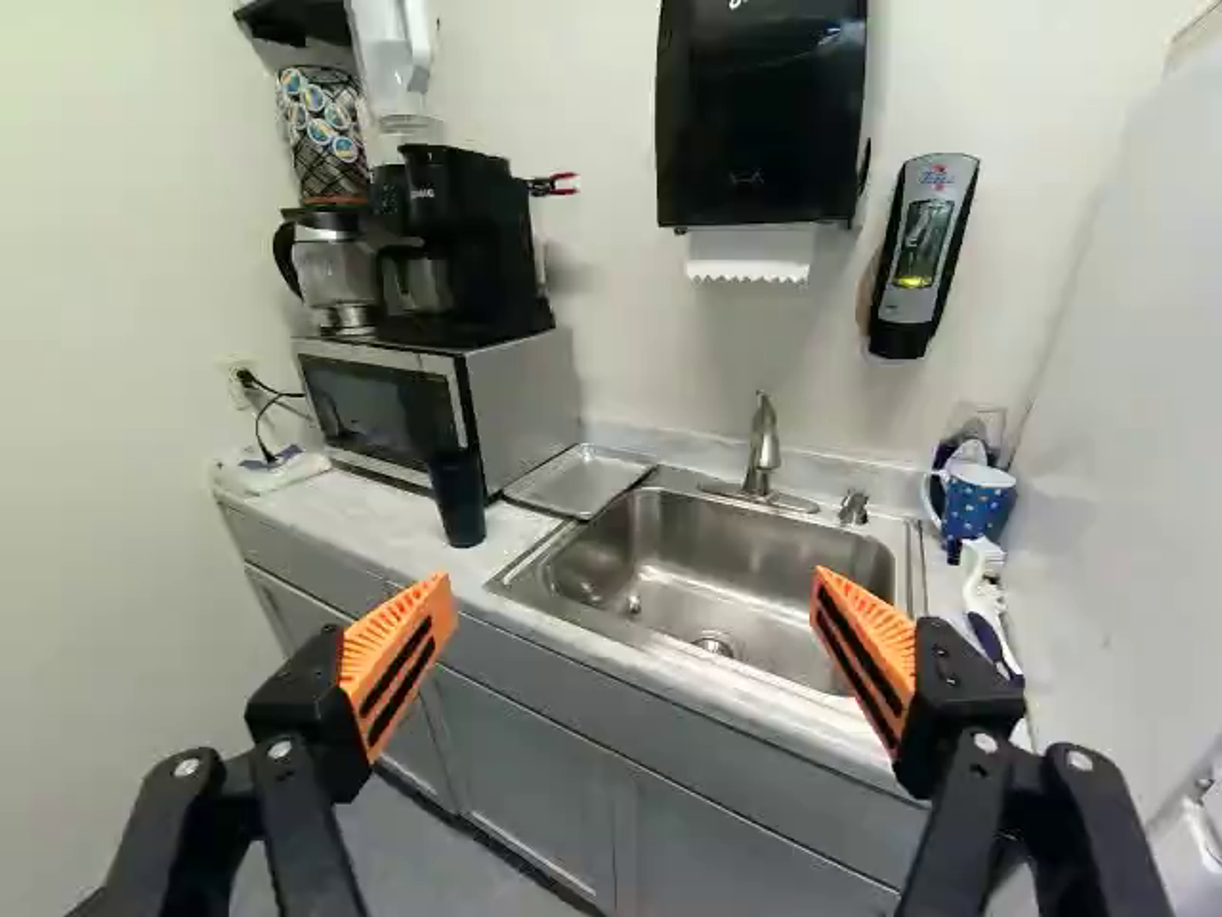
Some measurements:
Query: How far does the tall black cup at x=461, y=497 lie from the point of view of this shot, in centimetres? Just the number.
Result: 79.1
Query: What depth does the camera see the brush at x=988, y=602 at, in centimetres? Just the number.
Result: 65.9
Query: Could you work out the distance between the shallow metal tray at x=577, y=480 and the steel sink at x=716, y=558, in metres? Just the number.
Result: 0.367
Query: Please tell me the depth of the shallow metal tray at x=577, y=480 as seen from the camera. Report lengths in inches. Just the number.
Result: 42.4
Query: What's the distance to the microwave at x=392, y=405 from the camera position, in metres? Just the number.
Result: 0.922
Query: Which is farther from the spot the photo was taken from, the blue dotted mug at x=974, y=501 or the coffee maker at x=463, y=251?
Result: coffee maker
